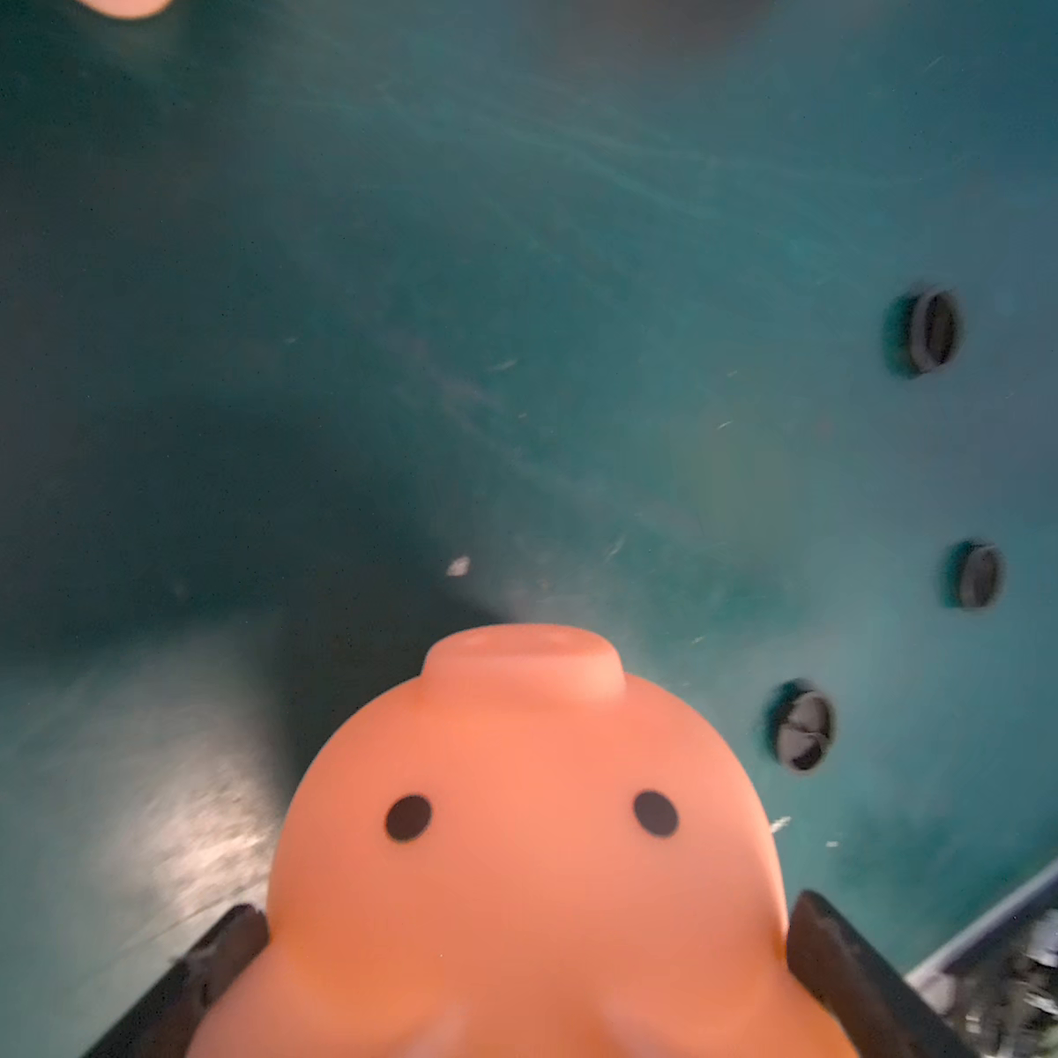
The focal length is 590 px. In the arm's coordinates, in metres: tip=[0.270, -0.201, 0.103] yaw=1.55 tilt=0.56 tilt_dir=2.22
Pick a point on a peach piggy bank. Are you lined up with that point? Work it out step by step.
Peach piggy bank: pixel (520, 927)
Where the gripper would land: (521, 885)
Error right in the image ≈ -0.001 m
Error up in the image ≈ -0.005 m
Image right, in the arm's axes = (cos(yaw), sin(yaw)) = (cos(1.55), sin(1.55)) = (0.021, 1.000)
Image up, in the arm's axes = (-sin(yaw), cos(yaw)) = (-1.000, 0.021)
Move = error right · image right + error up · image up = -0.001 · (0.021, 1.000) + (-0.005) · (-1.000, 0.021) = (0.005, -0.001) m
Goal = tip + move = (0.270, -0.201) + (0.005, -0.001) = (0.275, -0.202) m
Length of the move = √(0.005² + (-0.001)²) = 0.005 m
Lined up (within 0.02 m)? 0.005 < 0.02, so yes
